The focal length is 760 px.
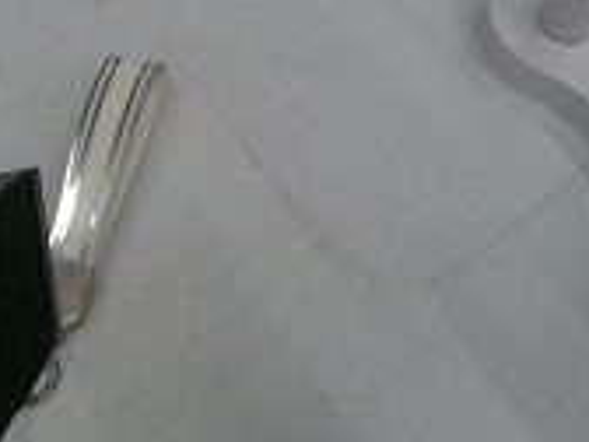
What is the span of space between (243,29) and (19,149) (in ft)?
0.290

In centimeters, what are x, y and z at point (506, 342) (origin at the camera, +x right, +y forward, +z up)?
(6.4, 22.8, -3.6)

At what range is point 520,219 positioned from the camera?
0.247m

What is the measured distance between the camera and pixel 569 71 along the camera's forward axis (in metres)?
0.260

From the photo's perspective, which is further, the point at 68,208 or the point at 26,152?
the point at 26,152

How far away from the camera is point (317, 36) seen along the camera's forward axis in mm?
276

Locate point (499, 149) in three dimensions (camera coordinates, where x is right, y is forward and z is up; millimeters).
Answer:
(71, 259, 25)

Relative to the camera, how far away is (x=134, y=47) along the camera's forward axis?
0.270 meters

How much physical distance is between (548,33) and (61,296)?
7.32 inches

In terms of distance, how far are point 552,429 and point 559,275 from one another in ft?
0.158

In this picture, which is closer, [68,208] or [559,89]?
[68,208]

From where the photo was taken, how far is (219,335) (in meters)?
0.225

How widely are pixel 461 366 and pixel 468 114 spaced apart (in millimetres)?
90

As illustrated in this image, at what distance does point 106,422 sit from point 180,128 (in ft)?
0.317

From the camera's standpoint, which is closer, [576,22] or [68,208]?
[68,208]

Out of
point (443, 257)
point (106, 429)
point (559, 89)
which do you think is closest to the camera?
point (106, 429)

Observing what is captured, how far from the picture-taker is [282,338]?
22.5 cm

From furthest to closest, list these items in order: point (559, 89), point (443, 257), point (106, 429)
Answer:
point (559, 89) → point (443, 257) → point (106, 429)

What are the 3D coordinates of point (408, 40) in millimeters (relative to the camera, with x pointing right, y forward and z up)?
(43, 278, 67)

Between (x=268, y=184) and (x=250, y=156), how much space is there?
0.012 metres

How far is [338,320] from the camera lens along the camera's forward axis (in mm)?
229

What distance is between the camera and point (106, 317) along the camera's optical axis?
22.5 centimetres

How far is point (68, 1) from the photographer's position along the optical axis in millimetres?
277
